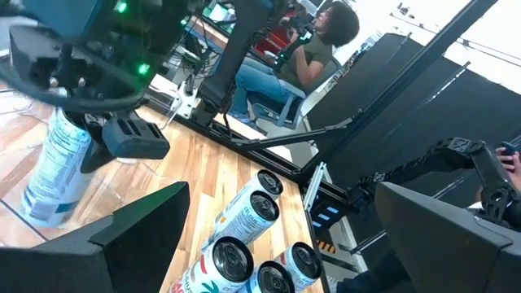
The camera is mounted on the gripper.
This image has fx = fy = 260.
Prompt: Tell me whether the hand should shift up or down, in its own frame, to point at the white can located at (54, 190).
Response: Go down.

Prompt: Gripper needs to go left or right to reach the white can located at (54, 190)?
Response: I'd say left.

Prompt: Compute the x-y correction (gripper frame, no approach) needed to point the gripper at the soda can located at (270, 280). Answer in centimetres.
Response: You'd move 0.1 cm to the left and 19.4 cm down.

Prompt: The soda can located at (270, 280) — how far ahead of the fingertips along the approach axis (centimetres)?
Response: 14.0 cm ahead.

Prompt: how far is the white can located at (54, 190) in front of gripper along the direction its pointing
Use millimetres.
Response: Roughly 165 mm ahead of the tips.

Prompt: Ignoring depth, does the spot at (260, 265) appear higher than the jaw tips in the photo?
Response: No.

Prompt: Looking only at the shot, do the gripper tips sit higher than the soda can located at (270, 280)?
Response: Yes.

